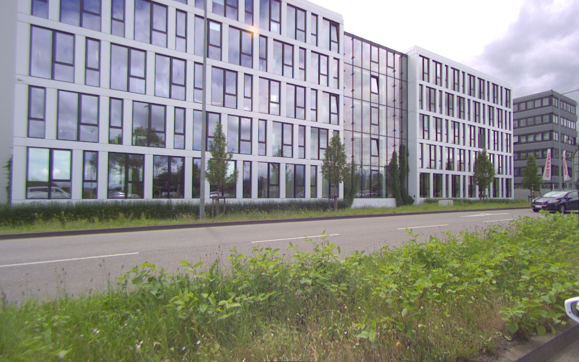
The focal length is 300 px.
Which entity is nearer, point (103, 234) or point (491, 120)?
point (103, 234)

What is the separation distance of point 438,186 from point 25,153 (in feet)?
135

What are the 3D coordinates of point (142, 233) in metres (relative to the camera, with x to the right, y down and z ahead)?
(-4.45, 1.44, 8.88)

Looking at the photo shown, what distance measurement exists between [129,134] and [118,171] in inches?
97.2

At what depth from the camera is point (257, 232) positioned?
9.24 metres

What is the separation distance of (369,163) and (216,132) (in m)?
20.2

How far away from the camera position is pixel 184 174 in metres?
22.0

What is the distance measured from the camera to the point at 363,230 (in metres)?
9.83

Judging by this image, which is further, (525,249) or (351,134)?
(351,134)

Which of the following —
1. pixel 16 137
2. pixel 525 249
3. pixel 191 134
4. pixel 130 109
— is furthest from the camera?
pixel 191 134

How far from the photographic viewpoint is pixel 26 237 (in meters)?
7.97

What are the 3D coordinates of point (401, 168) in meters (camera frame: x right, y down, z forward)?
(13.43, -1.76, 36.39)

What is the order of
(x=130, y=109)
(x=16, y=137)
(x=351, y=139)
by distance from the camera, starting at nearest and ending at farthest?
(x=16, y=137), (x=130, y=109), (x=351, y=139)

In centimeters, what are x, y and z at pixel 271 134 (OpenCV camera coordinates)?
(-178, -408, 2580)

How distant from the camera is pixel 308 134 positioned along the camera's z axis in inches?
1094

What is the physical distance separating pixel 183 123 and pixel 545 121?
70.2 m

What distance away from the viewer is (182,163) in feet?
72.3

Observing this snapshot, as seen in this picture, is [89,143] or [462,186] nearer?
[89,143]

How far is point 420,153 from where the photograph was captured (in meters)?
36.9

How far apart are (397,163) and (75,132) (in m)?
32.0

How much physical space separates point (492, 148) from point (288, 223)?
4739 cm

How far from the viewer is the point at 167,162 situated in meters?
21.6

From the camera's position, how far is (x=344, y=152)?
2423cm
